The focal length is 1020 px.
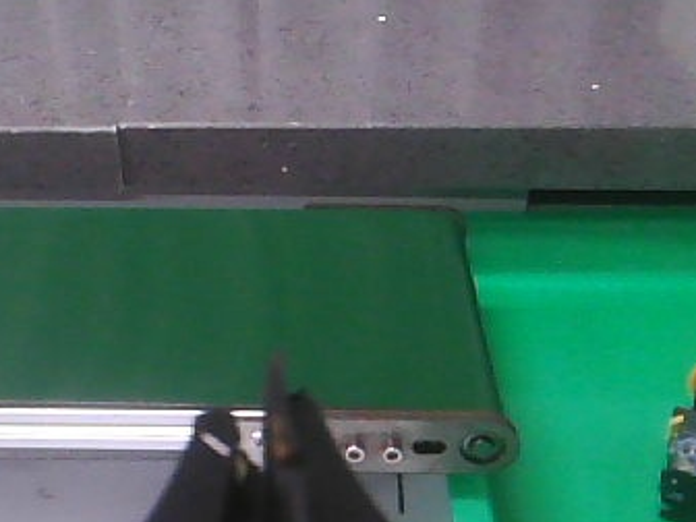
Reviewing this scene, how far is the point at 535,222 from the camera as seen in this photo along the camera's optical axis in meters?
0.580

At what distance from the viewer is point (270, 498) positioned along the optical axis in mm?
96

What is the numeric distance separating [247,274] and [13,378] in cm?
11.6

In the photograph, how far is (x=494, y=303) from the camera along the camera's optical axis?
0.575m

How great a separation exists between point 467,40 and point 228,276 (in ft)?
0.902

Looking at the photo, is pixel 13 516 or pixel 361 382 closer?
pixel 361 382

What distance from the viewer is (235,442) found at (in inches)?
4.12

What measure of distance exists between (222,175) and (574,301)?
0.670ft

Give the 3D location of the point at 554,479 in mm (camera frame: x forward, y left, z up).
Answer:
(464, -88, -94)

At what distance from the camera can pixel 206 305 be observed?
1.457ft

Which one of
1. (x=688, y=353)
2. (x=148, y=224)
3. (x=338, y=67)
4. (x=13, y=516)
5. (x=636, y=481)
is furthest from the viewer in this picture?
(x=338, y=67)

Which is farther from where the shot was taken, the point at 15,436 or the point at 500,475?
the point at 500,475

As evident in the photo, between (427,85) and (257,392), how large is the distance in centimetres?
25.6

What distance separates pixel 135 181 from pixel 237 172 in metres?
0.058

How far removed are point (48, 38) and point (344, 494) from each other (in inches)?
24.32

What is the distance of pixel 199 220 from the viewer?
499mm

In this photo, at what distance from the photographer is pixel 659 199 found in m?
0.584

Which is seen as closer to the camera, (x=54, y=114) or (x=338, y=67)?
(x=54, y=114)

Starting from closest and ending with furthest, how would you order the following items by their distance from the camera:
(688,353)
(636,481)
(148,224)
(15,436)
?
(15,436)
(636,481)
(148,224)
(688,353)

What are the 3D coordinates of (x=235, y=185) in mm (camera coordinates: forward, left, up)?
(563, 63, 42)

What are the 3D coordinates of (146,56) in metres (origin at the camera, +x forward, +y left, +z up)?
(0.629, 0.127, 0.129)

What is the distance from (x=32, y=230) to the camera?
48.9 cm

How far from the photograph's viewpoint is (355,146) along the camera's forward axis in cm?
55.0
